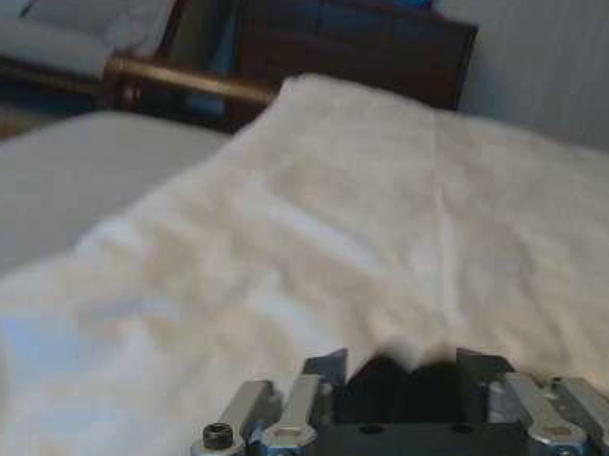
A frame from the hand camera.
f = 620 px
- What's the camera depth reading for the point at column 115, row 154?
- 1.29 metres
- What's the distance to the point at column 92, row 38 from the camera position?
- 3.14 metres
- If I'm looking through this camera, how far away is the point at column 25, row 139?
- 1.29 metres
